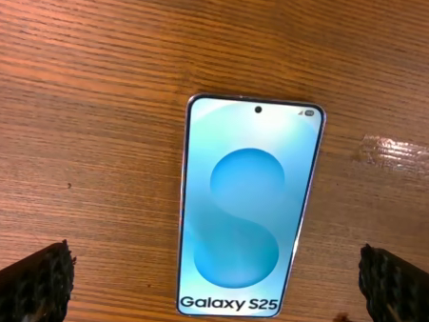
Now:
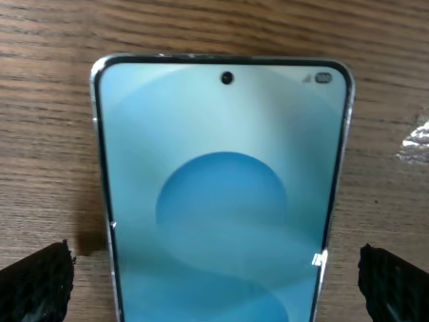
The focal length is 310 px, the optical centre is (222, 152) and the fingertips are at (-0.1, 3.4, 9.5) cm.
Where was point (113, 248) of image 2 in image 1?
[184, 197]
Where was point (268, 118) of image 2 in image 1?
[278, 132]
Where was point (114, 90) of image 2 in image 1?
[199, 112]
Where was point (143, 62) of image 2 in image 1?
[215, 98]
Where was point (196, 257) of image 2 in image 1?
[229, 207]
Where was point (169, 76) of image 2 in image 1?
[228, 107]
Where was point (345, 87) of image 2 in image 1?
[321, 118]
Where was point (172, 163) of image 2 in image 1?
[224, 152]
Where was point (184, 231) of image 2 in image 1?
[224, 190]
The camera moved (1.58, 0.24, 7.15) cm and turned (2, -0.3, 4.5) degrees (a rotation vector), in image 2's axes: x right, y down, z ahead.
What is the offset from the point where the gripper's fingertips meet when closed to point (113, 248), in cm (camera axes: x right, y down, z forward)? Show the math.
In image 1: (184, 197)
Lens distortion: small
Without the rotation = (184, 197) rotated by (-2, 0.3, -4.5) degrees = (190, 211)
Disparity in x = 190 - 113 = 77 px
Pixels from centre = 190 - 222 = -32 px
Depth = (focal length · move right - pixels from centre · move ahead) / disparity = (310 · 1.58 - (-32) · 7.15) / 77 = (489.8 - (-228.8)) / 77 = 718.6 / 77 = 9.3 cm
Right of the camera = (x - centre x) · depth / focal length = (113 - 222) · 9.3 / 310 = -3.3 cm
Down from the camera = (y - centre y) · depth / focal length = (248 - 152) · 9.3 / 310 = 2.9 cm
Offset = (right, down, depth) - fingertips = (-3.3, 2.9, 9.3) - (-0.1, 3.4, 9.5) = (-3.2, -0.5, -0.2) cm
Would the fingertips close on that exact spot? maybe
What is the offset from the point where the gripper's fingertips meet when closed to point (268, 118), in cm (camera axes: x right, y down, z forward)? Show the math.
In image 1: (278, 132)
Lens distortion: small
Without the rotation = (278, 132) rotated by (-2, 0.3, -4.5) degrees = (278, 138)
Disparity in y = 138 - 118 = 20 px
Pixels from centre = 138 - 152 = -14 px
Depth = (focal length · move down - pixels from centre · move ahead) / disparity = (310 · 0.24 - (-14) · 7.15) / 20 = (74.4 - (-100.1)) / 20 = 174.5 / 20 = 8.7 cm
Right of the camera = (x - centre x) · depth / focal length = (268 - 222) · 8.7 / 310 = 1.3 cm
Down from the camera = (y - centre y) · depth / focal length = (118 - 152) · 8.7 / 310 = -1.0 cm
Offset = (right, down, depth) - fingertips = (1.3, -1.0, 8.7) - (-0.1, 3.4, 9.5) = (1.4, -4.4, -0.8) cm
Would the fingertips close on that exact spot? no
